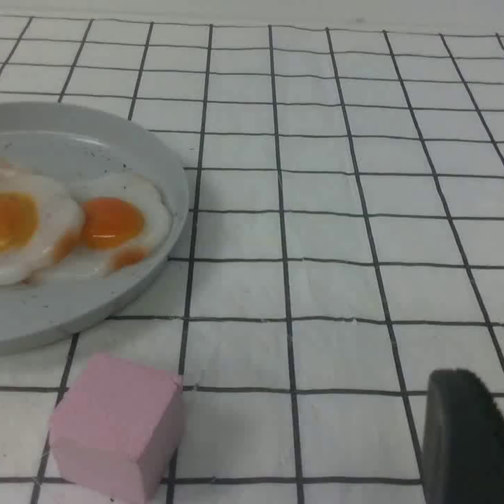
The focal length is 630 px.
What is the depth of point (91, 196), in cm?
34.0
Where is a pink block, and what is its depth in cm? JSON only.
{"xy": [117, 421], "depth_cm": 21.5}
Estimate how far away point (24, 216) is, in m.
0.31
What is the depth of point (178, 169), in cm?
34.4
